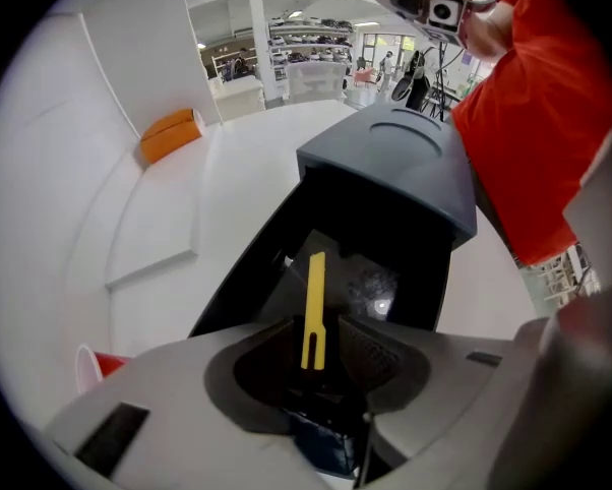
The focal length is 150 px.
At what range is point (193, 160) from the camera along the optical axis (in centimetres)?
23.3

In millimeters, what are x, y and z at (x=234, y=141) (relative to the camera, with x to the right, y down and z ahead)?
(-144, -208, 257)

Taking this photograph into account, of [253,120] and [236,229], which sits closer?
[236,229]

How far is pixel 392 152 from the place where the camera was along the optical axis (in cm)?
9.8

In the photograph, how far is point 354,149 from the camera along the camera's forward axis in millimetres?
100

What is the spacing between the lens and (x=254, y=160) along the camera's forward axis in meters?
0.216

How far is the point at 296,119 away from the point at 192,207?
29.3cm

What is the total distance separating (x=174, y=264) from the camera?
0.140m

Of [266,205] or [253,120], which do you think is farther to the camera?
[253,120]

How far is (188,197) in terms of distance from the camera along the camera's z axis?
184 millimetres

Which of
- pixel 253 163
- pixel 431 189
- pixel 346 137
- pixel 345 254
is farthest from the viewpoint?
pixel 253 163

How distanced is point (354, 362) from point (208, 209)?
0.214 meters

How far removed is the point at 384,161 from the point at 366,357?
0.124 m

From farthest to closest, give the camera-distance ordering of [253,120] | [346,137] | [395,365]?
[253,120] → [346,137] → [395,365]

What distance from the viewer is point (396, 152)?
0.098 m

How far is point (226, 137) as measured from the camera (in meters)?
0.272

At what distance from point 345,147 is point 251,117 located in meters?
0.387

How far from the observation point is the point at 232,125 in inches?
12.09

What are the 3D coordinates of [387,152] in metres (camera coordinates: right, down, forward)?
(0.062, -0.070, 0.098)

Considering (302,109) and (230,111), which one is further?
(230,111)

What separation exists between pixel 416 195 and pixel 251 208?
0.159 m

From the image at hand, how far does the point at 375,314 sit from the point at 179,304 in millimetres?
185

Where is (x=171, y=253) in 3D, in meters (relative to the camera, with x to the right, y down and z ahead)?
(-0.152, 0.010, 0.140)
